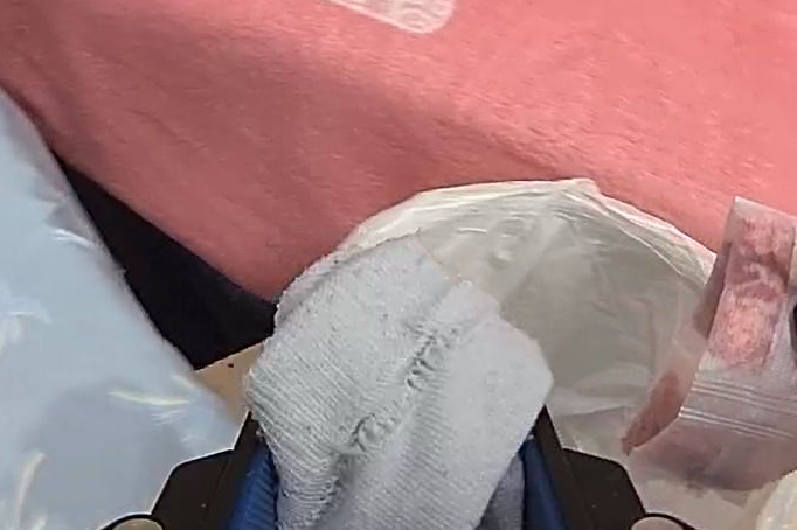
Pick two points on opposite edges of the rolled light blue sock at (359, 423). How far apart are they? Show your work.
Real size ≈ 3.8 cm
Edge pixels: (250, 411), (523, 443)
Size in the image = √((523 − 250)² + (443 − 411)²) = 275 px
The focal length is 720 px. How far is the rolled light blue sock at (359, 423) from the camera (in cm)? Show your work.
Depth = focal length × real size ÷ size in the image = 720 × 3.8 ÷ 275 = 9.9 cm
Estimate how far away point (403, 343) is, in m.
0.10
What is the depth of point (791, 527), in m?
0.26
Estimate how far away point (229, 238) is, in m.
0.52
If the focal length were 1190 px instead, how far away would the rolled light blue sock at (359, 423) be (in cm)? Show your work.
Depth = focal length × real size ÷ size in the image = 1190 × 3.8 ÷ 275 = 16.4 cm
